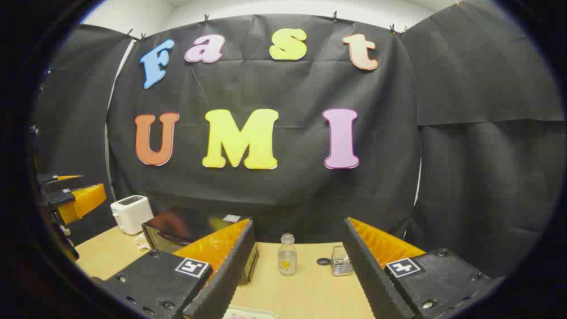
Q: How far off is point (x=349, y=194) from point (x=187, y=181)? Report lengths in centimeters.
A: 77.8 cm
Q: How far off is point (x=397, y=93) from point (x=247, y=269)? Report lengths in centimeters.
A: 109.6 cm
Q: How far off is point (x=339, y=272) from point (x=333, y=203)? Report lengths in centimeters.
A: 38.9 cm
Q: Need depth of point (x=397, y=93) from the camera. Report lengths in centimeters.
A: 74.9 cm
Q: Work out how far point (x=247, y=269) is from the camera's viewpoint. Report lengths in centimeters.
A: 46.1 cm
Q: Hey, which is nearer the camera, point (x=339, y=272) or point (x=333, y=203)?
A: point (x=339, y=272)
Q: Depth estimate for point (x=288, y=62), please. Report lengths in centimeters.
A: 79.9 cm
